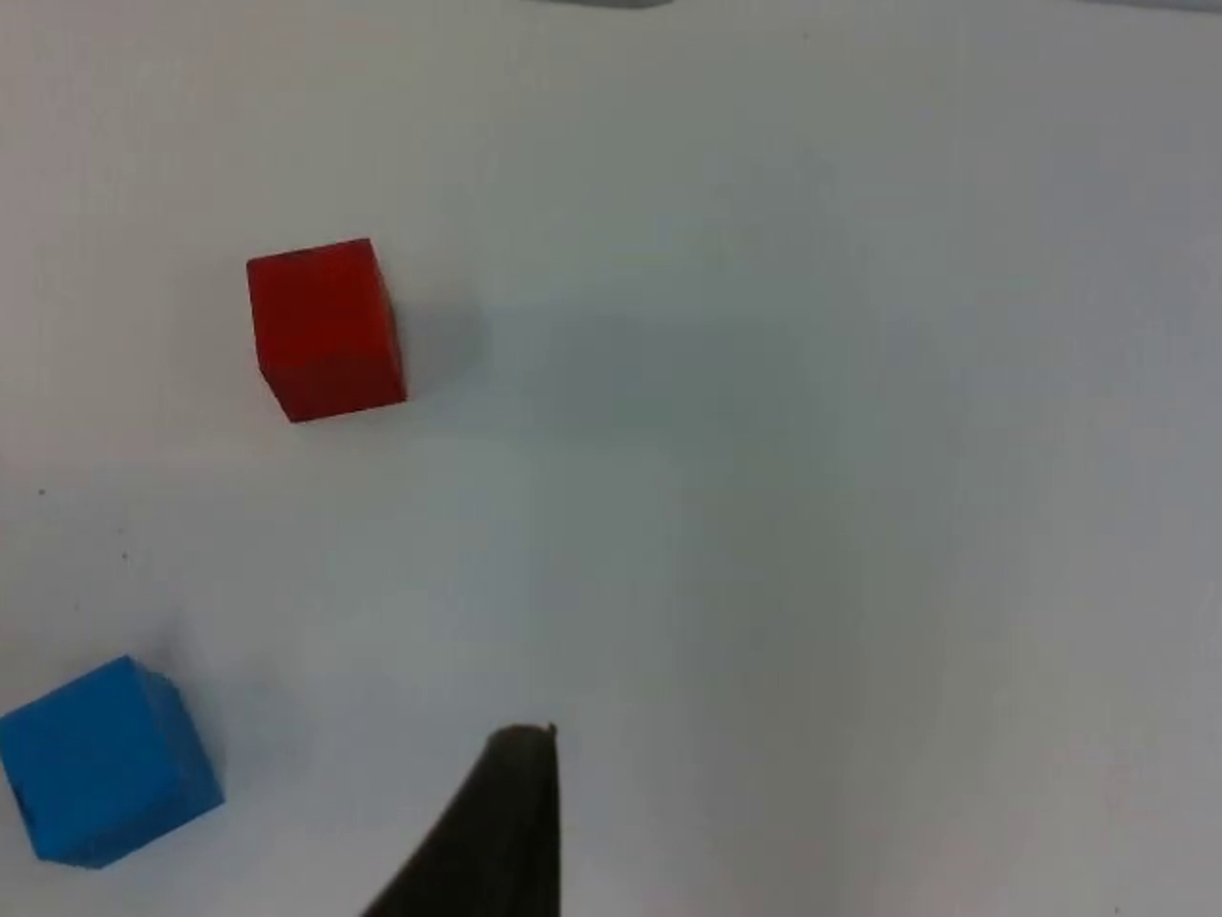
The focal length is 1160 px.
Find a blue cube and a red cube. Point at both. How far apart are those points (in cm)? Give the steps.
Blue cube: pixel (107, 768), depth ≈ 38.4 cm
Red cube: pixel (325, 319), depth ≈ 44.4 cm
Offset in the image plane ≈ 16.6 cm
Depth offset = 44.4 − 38.4 = 6.0 cm
Total distance = √(offset in the image plane² + depth offset²) = √(16.6² + 6.0²) = 17.7 cm
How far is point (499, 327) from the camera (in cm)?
49.9
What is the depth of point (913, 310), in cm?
50.0
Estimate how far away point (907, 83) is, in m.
0.55
